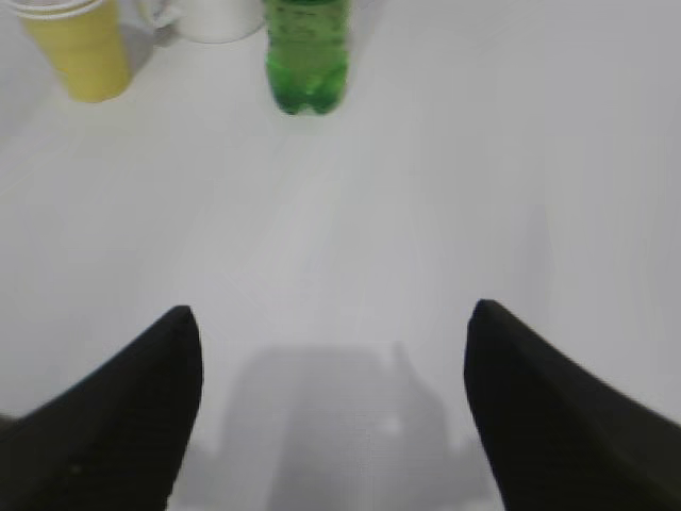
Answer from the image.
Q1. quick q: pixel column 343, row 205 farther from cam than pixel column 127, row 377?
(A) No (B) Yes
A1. B

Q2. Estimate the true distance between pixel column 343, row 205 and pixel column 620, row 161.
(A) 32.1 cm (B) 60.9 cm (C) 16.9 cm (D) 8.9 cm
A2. C

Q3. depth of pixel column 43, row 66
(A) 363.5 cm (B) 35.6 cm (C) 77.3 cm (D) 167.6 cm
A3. B

